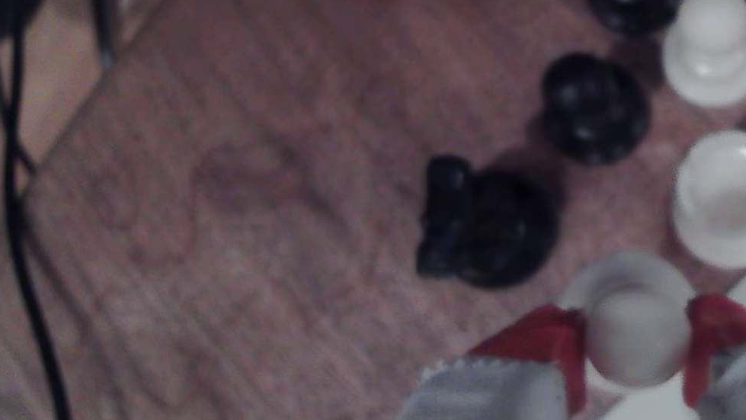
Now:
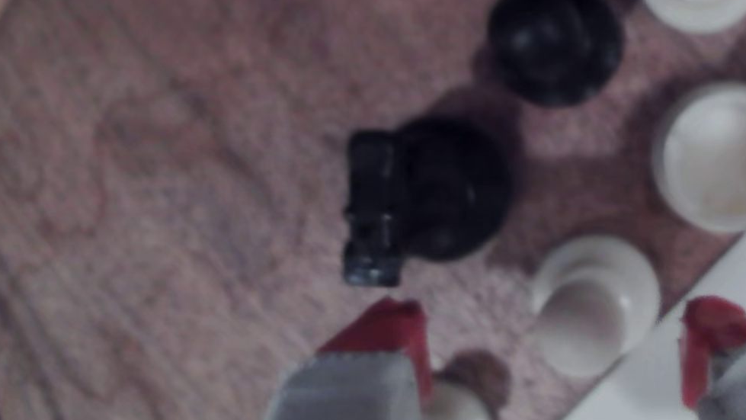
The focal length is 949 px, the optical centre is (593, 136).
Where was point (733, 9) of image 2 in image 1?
[741, 86]
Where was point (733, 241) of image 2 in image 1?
[740, 276]
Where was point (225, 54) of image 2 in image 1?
[316, 114]
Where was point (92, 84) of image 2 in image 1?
[193, 134]
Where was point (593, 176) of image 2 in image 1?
[623, 223]
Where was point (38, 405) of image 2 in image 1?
[107, 416]
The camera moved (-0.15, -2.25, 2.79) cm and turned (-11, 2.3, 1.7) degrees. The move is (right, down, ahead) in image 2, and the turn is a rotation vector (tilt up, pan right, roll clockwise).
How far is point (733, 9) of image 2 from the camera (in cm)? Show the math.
Same point in image 1: (741, 86)
Lens distortion: small
With the camera's turn undone = (741, 86) rotated by (11, -2.3, -1.7) degrees = (702, -104)
Shift in y = -104 - 9 = -113 px
Pixels from centre = -104 - 136 = -240 px
Depth = (focal length × move down - pixels from centre × move ahead) / shift = (949 × (-2.25) - (-240) × 2.79) / (-113) = (-2135.25 - (-669.6)) / (-113) = -1465.65 / (-113) = 13.0 cm
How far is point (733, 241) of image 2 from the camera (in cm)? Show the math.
Same point in image 1: (740, 276)
Lens distortion: small
With the camera's turn undone = (740, 276) rotated by (11, -2.3, -1.7) degrees = (701, 89)
Shift in y = 89 - 241 = -152 px
Pixels from centre = 89 - 136 = -47 px
Depth = (focal length × move down - pixels from centre × move ahead) / shift = (949 × (-2.25) - (-47) × 2.79) / (-152) = (-2135.25 - (-131.13)) / (-152) = -2004.12 / (-152) = 13.2 cm
